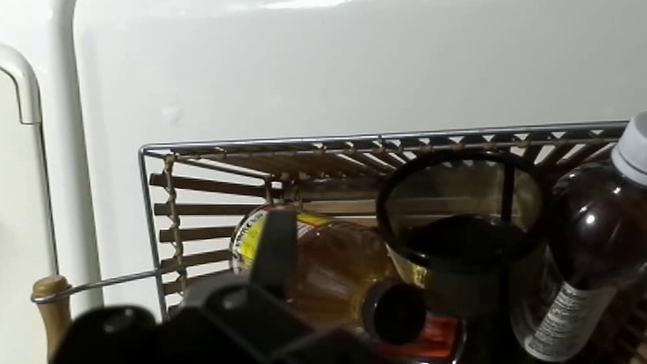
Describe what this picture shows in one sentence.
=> A basket with wire edges and brown slats holds bottles and a dark-rimmed see-through container against a white surface, with a black gripper in the foreground.
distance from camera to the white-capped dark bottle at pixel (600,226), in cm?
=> 31.3
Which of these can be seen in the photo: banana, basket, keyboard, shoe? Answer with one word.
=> Basket
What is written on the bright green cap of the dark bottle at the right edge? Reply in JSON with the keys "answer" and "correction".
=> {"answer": null, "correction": "The cap of the dark bottle at the right edge is white, not bright green."}
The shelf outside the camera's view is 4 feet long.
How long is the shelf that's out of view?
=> The shelf is 4 feet long.
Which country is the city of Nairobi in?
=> Kenya
